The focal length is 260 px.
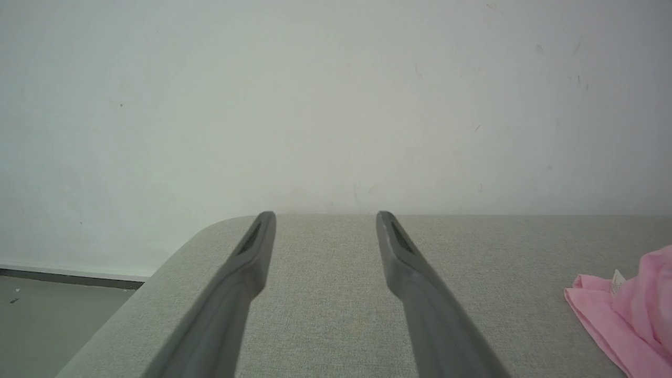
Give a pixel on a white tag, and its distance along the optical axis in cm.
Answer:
(617, 280), 23.7 cm

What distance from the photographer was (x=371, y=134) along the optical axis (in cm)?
52.8

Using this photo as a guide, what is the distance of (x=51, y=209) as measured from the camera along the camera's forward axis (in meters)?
0.744

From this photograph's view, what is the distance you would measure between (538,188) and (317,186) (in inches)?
18.86

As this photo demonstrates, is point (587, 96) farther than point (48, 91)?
No

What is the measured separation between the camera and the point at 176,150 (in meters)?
0.599

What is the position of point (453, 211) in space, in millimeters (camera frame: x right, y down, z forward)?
(272, 68, 587)

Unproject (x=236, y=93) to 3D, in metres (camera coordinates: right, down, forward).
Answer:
(-0.198, -0.179, 0.521)

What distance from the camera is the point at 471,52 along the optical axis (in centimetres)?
43.8

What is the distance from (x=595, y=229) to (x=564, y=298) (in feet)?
0.520

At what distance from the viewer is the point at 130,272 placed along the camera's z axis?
0.835 m

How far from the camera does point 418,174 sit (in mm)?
557

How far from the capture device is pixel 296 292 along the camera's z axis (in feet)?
0.967

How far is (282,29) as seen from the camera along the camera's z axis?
458 mm

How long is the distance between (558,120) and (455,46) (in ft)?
0.814

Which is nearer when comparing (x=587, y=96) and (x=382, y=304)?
(x=382, y=304)

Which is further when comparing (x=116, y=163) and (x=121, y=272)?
(x=121, y=272)

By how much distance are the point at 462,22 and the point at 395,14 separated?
0.369 ft
